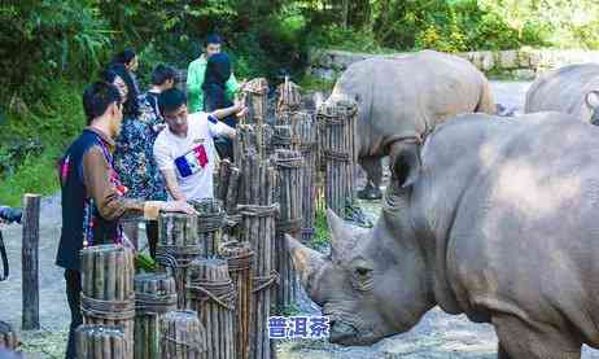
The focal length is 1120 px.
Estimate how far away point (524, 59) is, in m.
19.875
